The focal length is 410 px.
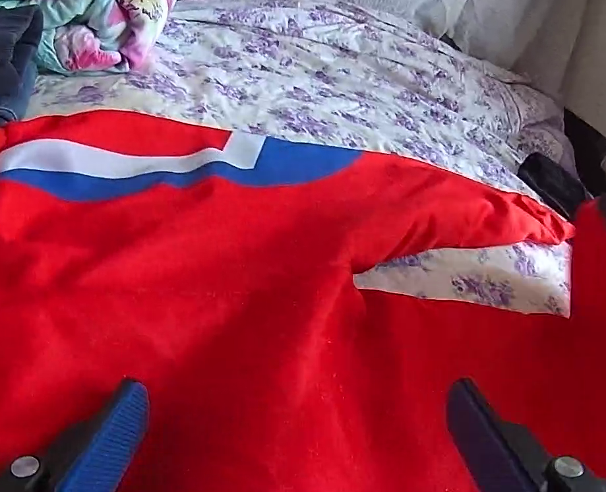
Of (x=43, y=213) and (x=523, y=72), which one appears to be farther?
(x=523, y=72)

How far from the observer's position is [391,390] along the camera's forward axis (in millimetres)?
168

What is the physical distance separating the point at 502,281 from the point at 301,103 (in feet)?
0.99

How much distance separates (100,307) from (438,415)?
14.8cm

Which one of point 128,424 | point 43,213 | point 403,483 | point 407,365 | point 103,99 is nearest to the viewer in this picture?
point 128,424

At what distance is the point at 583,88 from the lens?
0.90 meters

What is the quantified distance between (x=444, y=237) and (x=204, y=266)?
20.7 centimetres

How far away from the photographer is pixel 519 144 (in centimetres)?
80.3

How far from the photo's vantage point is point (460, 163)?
1.709ft

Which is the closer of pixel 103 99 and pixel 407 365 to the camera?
pixel 407 365

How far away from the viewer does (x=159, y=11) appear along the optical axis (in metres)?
0.34

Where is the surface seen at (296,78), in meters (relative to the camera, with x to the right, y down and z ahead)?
(-0.009, -0.252, 0.572)

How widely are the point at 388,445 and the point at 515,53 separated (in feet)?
3.50

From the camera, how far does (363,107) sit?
0.55m

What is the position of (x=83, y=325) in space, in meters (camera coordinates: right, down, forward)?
(-0.072, 0.025, 0.118)

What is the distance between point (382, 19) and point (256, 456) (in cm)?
81.5

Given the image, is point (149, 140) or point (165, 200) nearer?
point (165, 200)

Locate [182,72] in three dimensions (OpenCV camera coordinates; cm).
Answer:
(-13.7, -20.3, 42.5)

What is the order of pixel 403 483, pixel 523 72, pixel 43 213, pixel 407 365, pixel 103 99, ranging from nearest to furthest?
pixel 403 483, pixel 43 213, pixel 407 365, pixel 103 99, pixel 523 72

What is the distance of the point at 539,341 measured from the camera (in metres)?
0.24

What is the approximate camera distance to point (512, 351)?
8.87 inches

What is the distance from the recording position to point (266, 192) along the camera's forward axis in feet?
0.82

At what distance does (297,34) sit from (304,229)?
0.55m
